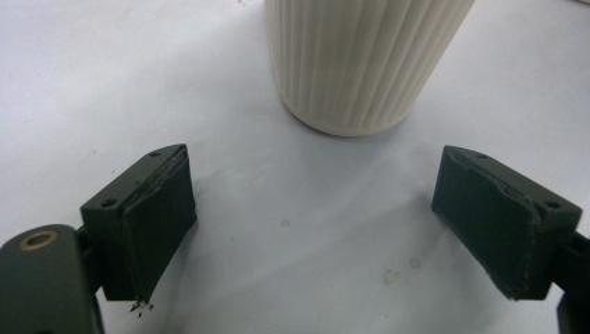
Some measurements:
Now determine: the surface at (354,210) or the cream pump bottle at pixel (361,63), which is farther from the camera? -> surface at (354,210)
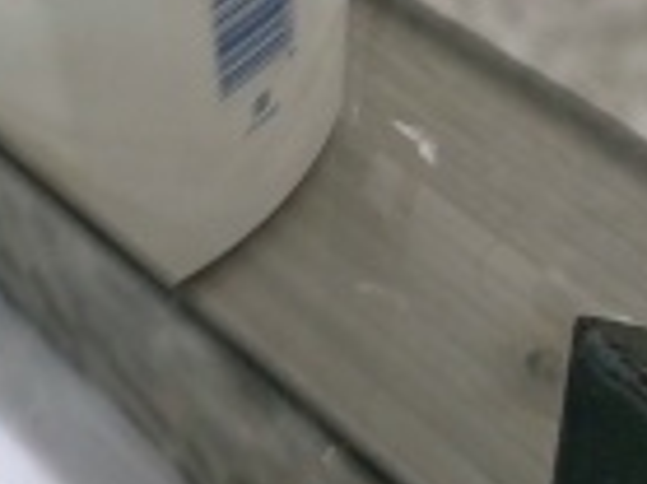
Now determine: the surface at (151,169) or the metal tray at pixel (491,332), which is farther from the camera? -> metal tray at pixel (491,332)
